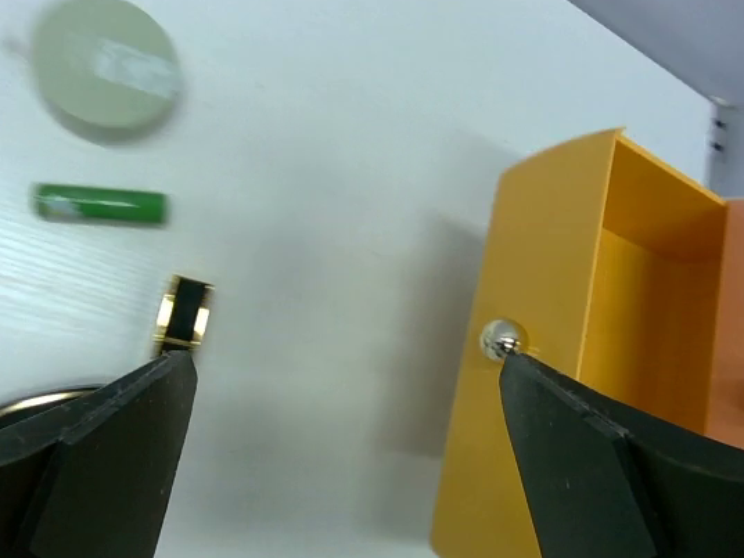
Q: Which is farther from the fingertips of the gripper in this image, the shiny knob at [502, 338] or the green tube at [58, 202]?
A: green tube
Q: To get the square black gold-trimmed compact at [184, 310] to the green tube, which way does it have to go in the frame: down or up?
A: up
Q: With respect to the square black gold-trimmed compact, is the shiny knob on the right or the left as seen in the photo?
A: right
